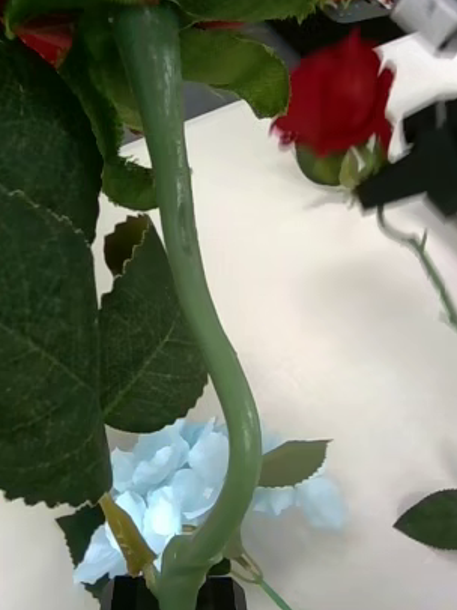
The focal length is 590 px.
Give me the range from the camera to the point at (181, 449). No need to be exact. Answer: 0.36 m
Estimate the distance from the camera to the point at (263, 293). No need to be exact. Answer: 0.55 m
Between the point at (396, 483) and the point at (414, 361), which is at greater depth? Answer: The point at (414, 361)
